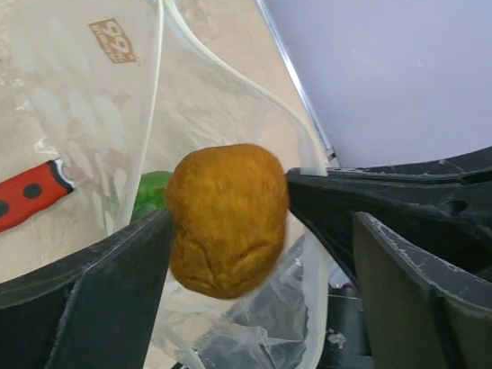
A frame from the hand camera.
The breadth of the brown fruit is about 44 mm.
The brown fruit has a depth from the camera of 149 mm.
